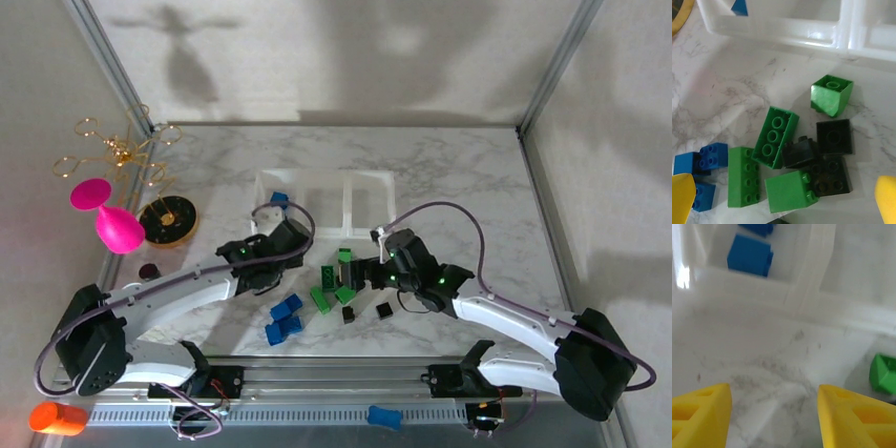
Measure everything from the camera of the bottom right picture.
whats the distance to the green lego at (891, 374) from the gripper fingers That's about 15.7 centimeters.
